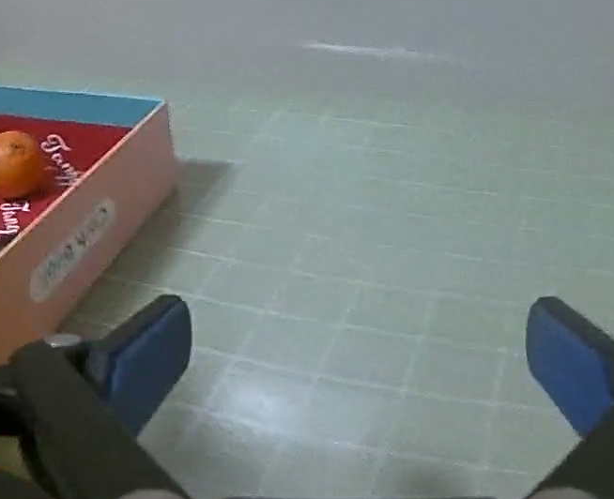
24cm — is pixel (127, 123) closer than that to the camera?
no

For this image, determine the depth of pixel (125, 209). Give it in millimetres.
The camera is 366mm from pixel (125, 209).

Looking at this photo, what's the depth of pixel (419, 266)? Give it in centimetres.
34.9cm or so.

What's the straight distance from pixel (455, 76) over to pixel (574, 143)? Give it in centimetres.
Best guess: 13.7cm.

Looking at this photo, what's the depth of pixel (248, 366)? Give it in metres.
The depth is 0.298m.

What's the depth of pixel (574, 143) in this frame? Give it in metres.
0.447m from the camera.

